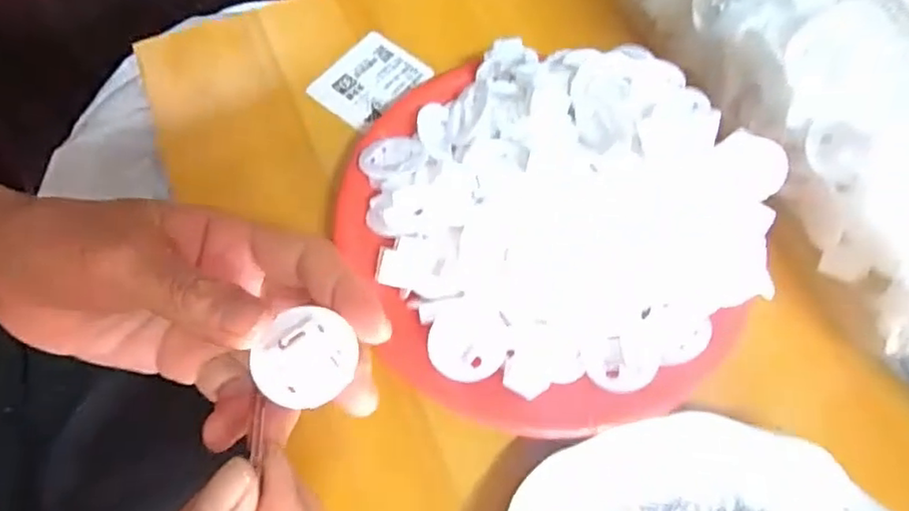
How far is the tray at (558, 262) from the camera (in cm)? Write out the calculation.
Edges: (332, 222), (773, 222)
Physical size ≈ 20.2 cm
Apparent size = 773 - 332 = 441 px
Focal length ≈ 630 px
Depth = focal length · physical size / apparent size = 630 · 20.2 / 441 = 28.9 cm
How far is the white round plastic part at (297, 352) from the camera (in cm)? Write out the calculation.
Edges: (249, 356), (359, 356)
Physical size ≈ 3.5 cm
Apparent size = 359 - 249 = 110 px
Depth = focal length · physical size / apparent size = 630 · 3.5 / 110 = 20.0 cm
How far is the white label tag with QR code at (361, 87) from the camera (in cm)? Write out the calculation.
Edges: (332, 114), (406, 50)
Physical size ≈ 5.6 cm
Apparent size = √((406 - 332)² + (114 - 50)²) = 98 px
Depth = focal length · physical size / apparent size = 630 · 5.6 / 98 = 36.0 cm
